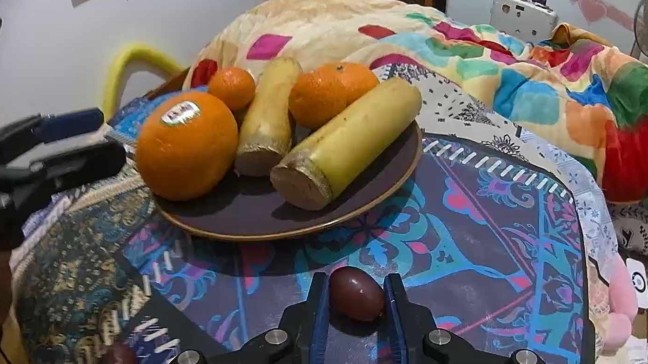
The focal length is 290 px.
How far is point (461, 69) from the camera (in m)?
0.421
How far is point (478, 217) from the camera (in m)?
0.162
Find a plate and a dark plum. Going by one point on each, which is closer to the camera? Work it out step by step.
Plate: at (288, 226), depth ≈ 13.5 cm
Dark plum: at (355, 294), depth ≈ 11.3 cm
Comparison: 11.3 < 13.5
Answer: dark plum
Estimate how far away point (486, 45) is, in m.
0.647
